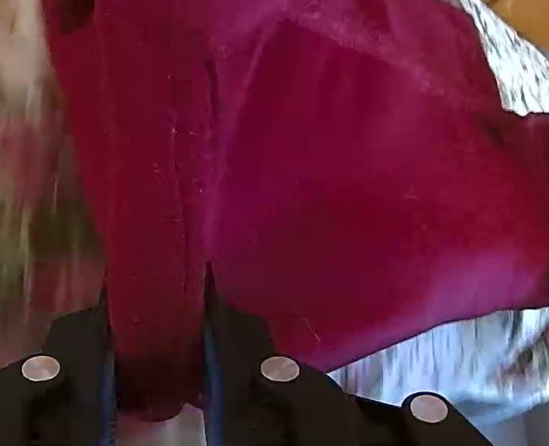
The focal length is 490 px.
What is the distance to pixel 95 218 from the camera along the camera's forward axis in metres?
0.137

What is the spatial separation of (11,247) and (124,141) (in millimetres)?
49

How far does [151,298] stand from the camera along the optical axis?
9.5 centimetres

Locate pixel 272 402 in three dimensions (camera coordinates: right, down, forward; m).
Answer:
(0.001, 0.029, 0.077)

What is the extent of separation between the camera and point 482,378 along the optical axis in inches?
13.21

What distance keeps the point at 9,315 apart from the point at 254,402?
0.075 m

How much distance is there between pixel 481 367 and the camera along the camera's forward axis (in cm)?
32.9

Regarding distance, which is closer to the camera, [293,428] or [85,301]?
[293,428]

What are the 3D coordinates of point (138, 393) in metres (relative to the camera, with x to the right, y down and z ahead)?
(-0.026, 0.036, 0.094)

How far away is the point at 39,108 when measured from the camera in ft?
0.460

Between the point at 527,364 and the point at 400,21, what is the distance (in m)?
0.346

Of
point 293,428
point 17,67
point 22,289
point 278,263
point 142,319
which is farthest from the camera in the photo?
point 278,263

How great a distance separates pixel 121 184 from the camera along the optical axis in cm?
10.1

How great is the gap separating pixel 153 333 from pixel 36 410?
3.0 centimetres

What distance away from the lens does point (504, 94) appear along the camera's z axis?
25.72 inches

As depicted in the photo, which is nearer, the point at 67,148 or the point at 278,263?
the point at 67,148

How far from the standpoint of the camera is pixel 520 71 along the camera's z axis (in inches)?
31.93
